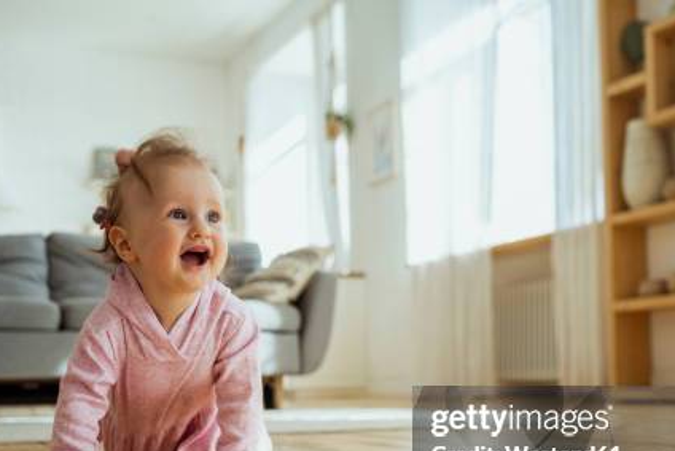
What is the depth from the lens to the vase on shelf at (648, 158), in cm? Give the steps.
Edges: (641, 118), (641, 207)
True span across the view ≈ 35.2 cm
Span in pixels = 207 − 118 = 89 px
Focal length ≈ 890 px
Depth = focal length × true span ÷ span in pixels = 890 × 35.2 ÷ 89 = 352.0 cm
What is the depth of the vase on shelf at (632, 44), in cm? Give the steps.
Edges: (634, 18), (631, 70)
True span across the view ≈ 20.8 cm
Span in pixels = √((634 − 631)² + (70 − 18)²) = 52 px
Depth = focal length × true span ÷ span in pixels = 890 × 20.8 ÷ 52 = 356.0 cm
